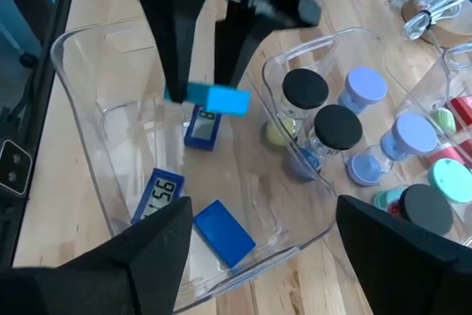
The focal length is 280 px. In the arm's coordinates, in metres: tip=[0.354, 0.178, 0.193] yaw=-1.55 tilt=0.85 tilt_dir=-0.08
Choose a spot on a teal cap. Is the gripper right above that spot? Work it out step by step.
Teal cap: at (450, 176)
Spot straight below the gripper: (233, 266)
Offset right in the image ≈ 0.198 m
Offset up in the image ≈ 0.072 m
Image right, in the arm's axes = (cos(yaw), sin(yaw)) = (cos(-1.55), sin(-1.55)) = (0.021, -1.000)
Image up, in the arm's axes = (-sin(yaw), cos(yaw)) = (1.000, 0.021)
Move = offset right · image right + offset up · image up = 0.198 · (0.021, -1.000) + 0.072 · (1.000, 0.021) = (0.076, -0.196) m
Goal = tip + move = (0.354, 0.178) + (0.076, -0.196) = (0.430, -0.018) m
Distance to move = √(0.076² + (-0.196)²) = 0.210 m
Lined up (within 0.02 m)? 0.210 ≥ 0.02, so no
